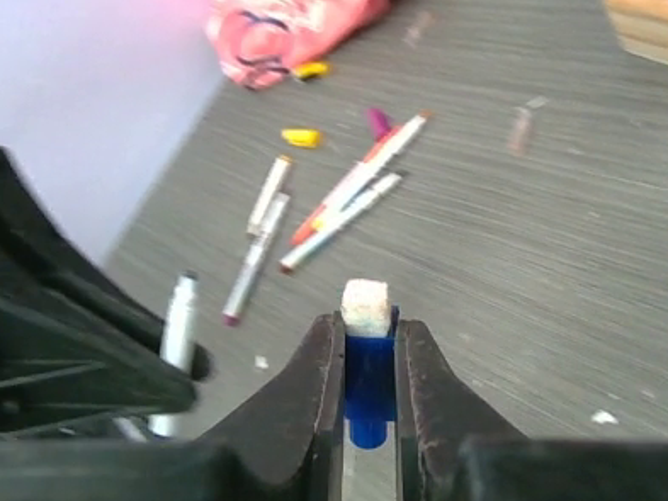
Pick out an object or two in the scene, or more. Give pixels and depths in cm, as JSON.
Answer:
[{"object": "yellow cap", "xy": [298, 138], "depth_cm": 63.7}, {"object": "blue pen cap", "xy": [366, 389], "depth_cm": 13.6}]

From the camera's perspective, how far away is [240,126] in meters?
0.731

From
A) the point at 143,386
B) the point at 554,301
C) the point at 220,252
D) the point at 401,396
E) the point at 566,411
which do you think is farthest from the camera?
the point at 220,252

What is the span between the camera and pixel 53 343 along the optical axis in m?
0.252

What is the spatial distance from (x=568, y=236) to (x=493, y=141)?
11.0 cm

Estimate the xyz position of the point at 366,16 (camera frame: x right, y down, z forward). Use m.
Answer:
(0.032, -0.225, 0.640)

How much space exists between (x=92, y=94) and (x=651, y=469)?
0.825 metres

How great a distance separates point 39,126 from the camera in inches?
29.78

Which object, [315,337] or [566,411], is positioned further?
[566,411]

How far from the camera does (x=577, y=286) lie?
15.81 inches

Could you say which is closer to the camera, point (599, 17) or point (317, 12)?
point (599, 17)

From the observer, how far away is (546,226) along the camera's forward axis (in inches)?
17.10

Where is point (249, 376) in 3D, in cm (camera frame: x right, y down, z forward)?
(-6.8, 10.2, 54.7)

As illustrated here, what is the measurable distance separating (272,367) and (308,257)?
9.7cm

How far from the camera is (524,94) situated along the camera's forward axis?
0.499 m

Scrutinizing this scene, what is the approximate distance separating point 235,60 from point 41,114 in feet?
0.746

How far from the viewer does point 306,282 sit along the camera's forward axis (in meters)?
0.555

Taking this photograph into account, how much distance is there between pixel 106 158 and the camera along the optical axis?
0.812 meters
